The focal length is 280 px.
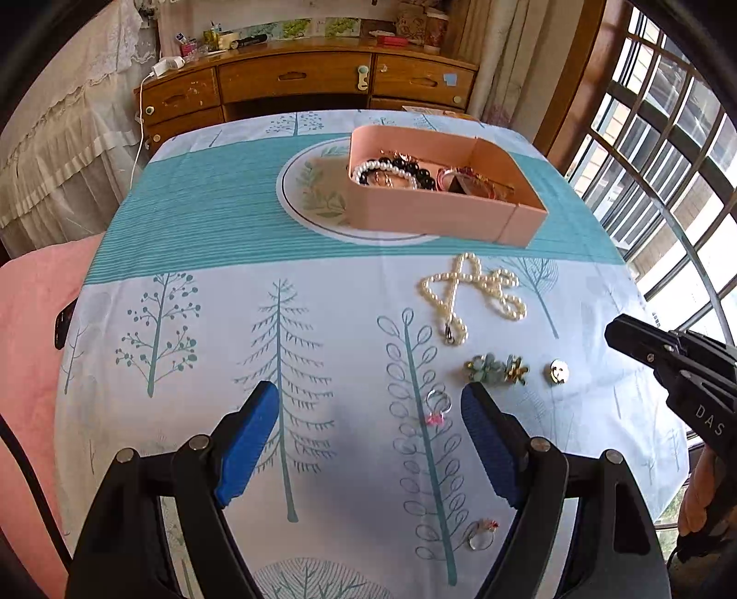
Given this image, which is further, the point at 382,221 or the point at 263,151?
the point at 263,151

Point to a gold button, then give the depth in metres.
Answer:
[559, 371], 0.177 metres

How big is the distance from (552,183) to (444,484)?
0.42 m

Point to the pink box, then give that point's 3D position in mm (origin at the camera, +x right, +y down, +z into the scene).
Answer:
(441,212), at (61, -81, 215)

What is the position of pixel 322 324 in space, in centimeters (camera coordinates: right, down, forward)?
(-3.0, 0.8, 18.8)

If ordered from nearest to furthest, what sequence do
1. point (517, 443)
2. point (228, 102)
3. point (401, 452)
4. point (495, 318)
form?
1. point (517, 443)
2. point (401, 452)
3. point (495, 318)
4. point (228, 102)

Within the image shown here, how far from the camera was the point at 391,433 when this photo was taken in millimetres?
156

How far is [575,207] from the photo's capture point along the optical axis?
306mm

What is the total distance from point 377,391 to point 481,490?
0.09 meters

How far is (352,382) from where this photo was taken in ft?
0.56

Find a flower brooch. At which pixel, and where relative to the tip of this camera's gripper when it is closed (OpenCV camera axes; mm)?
(495,368), offset (83, 1, 36)

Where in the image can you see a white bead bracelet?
(382, 171)

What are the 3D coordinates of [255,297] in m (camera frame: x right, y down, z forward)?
(-0.081, -0.011, 0.194)

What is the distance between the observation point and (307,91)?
686 mm

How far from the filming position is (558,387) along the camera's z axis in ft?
0.57

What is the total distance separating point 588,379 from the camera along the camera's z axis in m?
0.18

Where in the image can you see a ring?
[438,406]

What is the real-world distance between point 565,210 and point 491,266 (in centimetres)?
20.1

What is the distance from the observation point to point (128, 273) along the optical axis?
0.642 feet

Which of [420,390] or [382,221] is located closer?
[420,390]

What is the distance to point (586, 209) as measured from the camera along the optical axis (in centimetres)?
31.0

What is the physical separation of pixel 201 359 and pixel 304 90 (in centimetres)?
90.0
